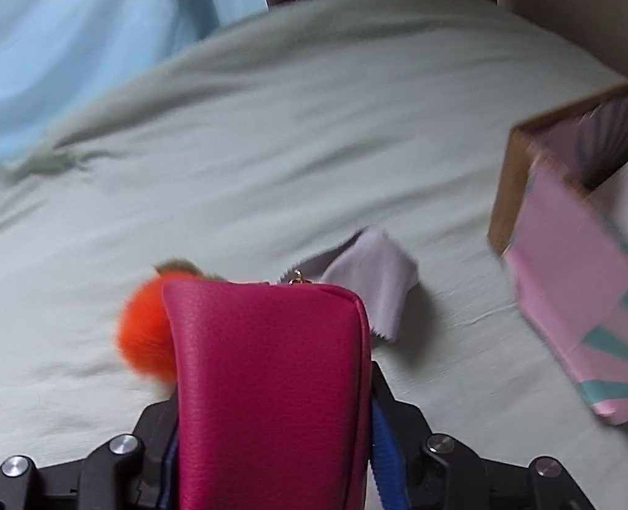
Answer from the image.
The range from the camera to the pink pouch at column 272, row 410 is 8.9 cm.
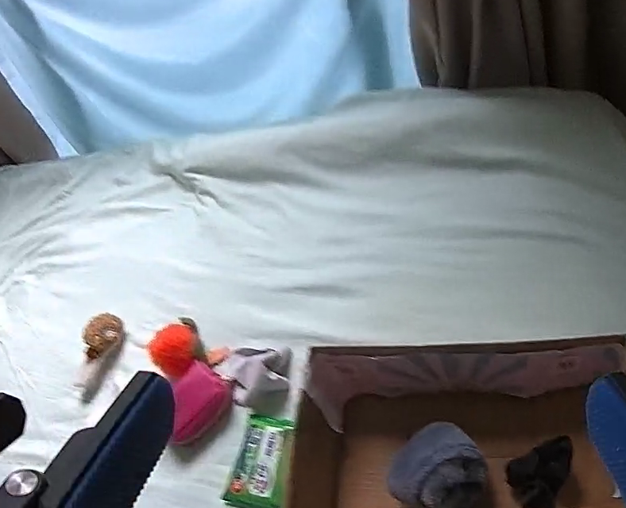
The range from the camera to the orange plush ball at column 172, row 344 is 60.2 cm.
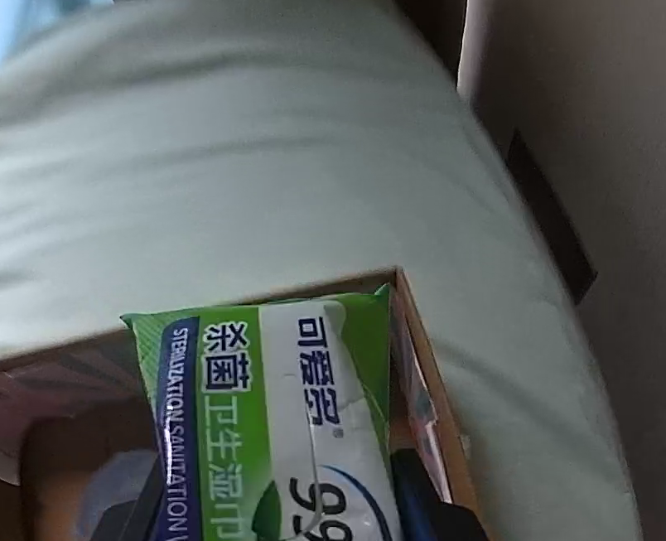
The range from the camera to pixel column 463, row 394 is 33.6 cm.
